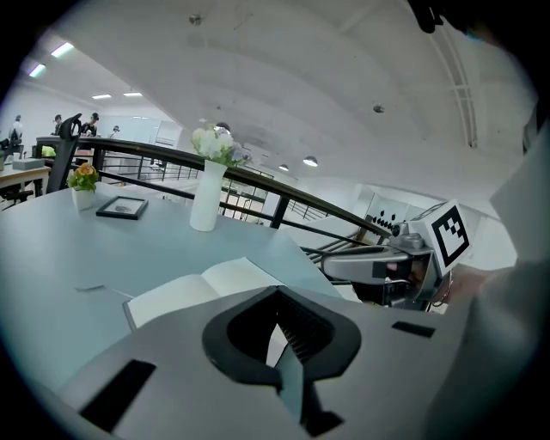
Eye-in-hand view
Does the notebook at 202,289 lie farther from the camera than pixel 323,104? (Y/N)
N.
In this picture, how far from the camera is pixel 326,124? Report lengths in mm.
Roughly 2846 millimetres.
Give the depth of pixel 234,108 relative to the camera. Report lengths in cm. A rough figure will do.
Roughly 285 centimetres.
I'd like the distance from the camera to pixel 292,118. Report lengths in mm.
Roughly 3017 millimetres.
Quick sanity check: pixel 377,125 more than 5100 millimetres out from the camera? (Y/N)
N.
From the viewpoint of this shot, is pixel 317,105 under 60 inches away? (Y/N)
N.
